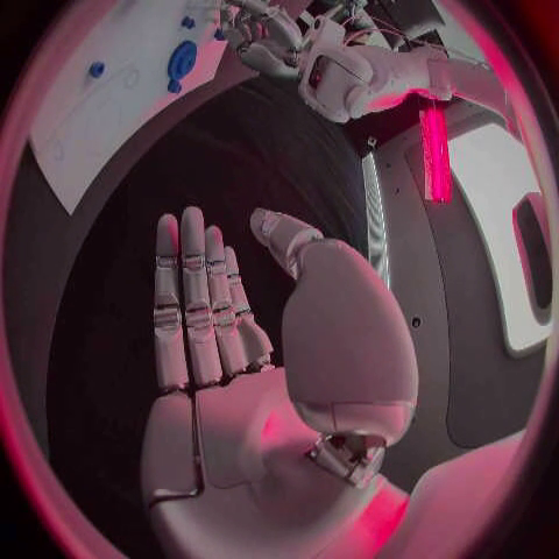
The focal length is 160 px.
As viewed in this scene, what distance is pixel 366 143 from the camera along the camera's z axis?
223.3cm

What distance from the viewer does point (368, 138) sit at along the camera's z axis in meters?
2.13
